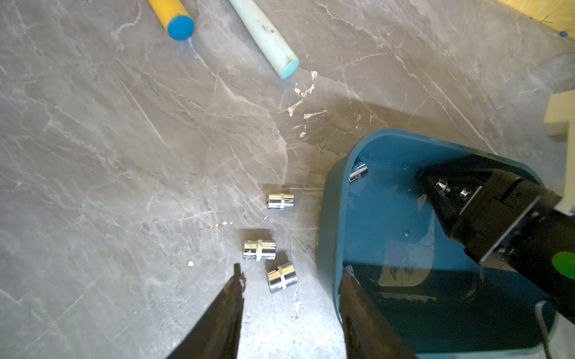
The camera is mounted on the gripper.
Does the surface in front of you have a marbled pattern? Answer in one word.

Yes

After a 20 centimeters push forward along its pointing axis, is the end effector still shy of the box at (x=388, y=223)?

nope

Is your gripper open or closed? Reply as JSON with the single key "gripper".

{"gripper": "open"}

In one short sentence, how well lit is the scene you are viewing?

The scene is well lit, with some shadows.

